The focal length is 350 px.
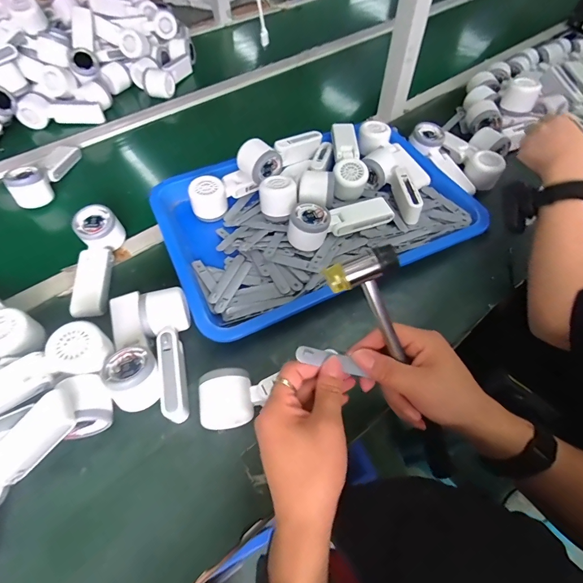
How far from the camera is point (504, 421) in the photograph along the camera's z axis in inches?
12.07

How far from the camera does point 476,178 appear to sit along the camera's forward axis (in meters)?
0.612

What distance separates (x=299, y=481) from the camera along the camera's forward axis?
253 millimetres

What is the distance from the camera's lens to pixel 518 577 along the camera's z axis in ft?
1.091

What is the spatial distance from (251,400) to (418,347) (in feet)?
0.618

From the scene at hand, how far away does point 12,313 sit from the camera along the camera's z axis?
1.401 feet

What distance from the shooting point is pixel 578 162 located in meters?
0.480

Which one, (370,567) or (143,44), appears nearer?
(370,567)

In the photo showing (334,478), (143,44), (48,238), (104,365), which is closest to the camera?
(334,478)

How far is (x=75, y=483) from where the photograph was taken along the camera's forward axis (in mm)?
379

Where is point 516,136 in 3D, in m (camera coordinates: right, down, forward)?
(0.425, -0.293, 0.661)

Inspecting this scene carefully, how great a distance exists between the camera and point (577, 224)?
434 millimetres

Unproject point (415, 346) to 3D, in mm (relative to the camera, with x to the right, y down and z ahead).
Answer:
(112, 50, 315)

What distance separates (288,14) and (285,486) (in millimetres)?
1523

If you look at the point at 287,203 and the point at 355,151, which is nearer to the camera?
the point at 287,203

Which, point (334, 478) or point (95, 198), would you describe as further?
point (95, 198)

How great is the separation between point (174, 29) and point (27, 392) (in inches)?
38.50

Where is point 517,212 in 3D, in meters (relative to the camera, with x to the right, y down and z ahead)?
(0.312, -0.109, 0.483)

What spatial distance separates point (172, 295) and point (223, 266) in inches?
4.11

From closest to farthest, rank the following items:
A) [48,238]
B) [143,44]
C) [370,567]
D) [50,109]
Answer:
1. [370,567]
2. [48,238]
3. [50,109]
4. [143,44]

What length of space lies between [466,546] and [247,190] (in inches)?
21.66

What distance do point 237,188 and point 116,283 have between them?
24.5cm

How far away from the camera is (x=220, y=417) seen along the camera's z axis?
37.9cm
